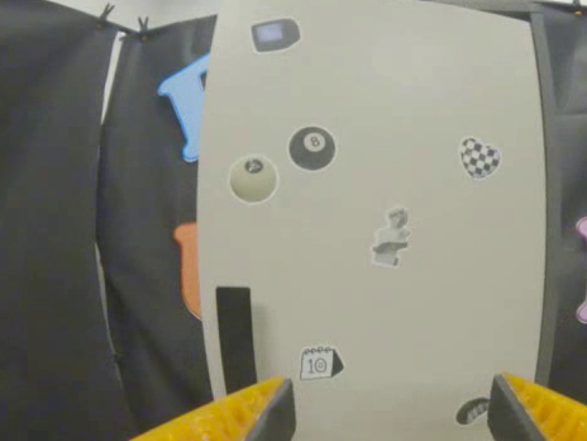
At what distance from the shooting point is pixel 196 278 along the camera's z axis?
1.125 metres

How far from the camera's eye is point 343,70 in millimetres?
366

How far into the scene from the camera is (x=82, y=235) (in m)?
1.179

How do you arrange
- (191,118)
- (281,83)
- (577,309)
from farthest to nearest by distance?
(191,118) > (577,309) > (281,83)

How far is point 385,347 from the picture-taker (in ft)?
1.226

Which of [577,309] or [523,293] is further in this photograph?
[577,309]

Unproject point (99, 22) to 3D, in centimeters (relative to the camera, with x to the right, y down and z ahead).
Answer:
(-77.3, -83.0, 126.0)

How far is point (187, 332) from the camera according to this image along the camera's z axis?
1.101m

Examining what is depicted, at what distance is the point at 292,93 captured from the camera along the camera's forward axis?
35.9cm

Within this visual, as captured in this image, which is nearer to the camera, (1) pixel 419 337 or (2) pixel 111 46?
(1) pixel 419 337

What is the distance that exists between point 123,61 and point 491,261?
1467mm

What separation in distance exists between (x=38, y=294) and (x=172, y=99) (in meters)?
0.781

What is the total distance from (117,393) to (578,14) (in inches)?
75.80

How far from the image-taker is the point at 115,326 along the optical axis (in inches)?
46.76

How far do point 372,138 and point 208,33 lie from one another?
3.750 feet

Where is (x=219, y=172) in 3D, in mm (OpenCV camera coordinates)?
(-64, -46, 348)

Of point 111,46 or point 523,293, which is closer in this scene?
point 523,293

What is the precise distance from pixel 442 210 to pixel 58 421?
4.028ft

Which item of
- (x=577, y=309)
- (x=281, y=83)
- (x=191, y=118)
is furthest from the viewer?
(x=191, y=118)

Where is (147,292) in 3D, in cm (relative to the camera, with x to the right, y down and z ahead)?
(-43.8, 23.2, 115.7)

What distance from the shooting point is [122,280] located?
119.1cm

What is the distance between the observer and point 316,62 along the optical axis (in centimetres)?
36.2

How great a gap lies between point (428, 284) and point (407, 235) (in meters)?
0.060
